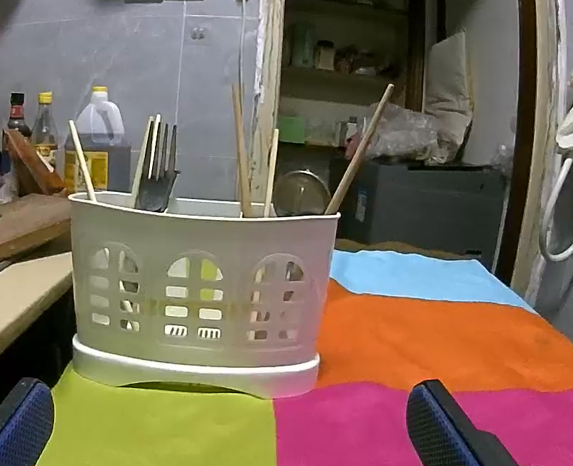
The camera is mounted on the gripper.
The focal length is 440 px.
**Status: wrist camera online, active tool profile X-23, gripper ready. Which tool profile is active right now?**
X-23

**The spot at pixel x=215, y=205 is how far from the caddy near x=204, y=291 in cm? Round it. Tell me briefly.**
distance from the caddy near x=204, y=291 to the spot at pixel x=215, y=205 is roughly 8 centimeters

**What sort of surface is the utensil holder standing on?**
It's on a surface with bold blocks of green, pink, orange and blue.

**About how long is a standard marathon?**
About 42.2 kilometres

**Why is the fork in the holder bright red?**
The fork isn't red; it's dark, nearly black.

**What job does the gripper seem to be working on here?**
Handling or sorting utensils

